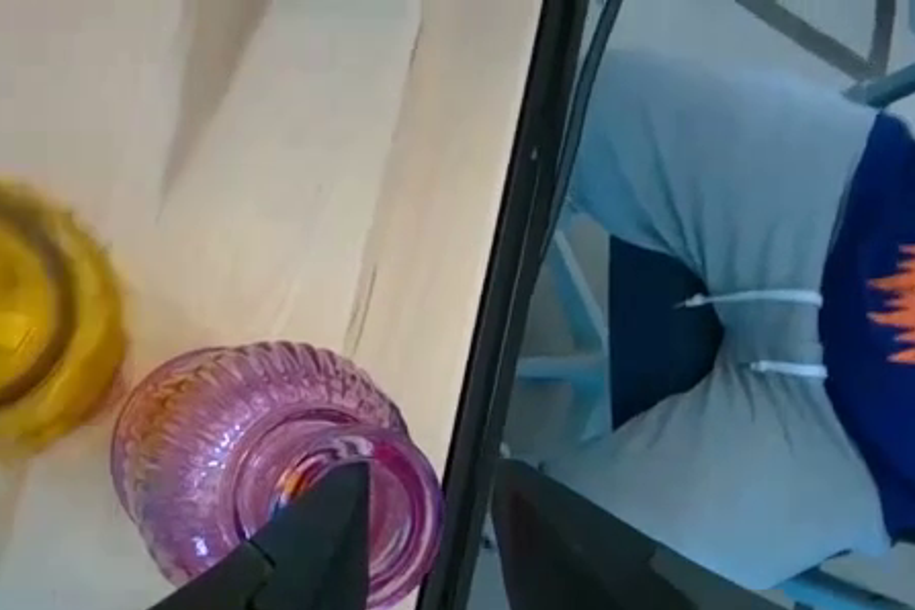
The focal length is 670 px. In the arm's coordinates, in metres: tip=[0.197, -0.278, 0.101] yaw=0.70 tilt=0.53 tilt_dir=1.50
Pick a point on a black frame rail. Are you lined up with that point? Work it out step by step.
Black frame rail: pixel (508, 369)
Where the gripper would land: (281, 441)
Error right in the image ≈ 0.084 m
Error up in the image ≈ 0.024 m
Image right, in the arm's axes = (cos(yaw), sin(yaw)) = (cos(0.70), sin(0.70)) = (0.765, 0.644)
Image up, in the arm's axes = (-sin(yaw), cos(yaw)) = (-0.644, 0.765)
Move = error right × image right + error up × image up = 0.084 × (0.765, 0.644) + 0.024 × (-0.644, 0.765) = (0.049, 0.072) m
Target = tip + move = (0.197, -0.278) + (0.049, 0.072) = (0.246, -0.206) m
Distance to move = √(0.049² + 0.072²) = 0.087 m
Lined up (within 0.02 m)? 0.087 ≥ 0.02, so no
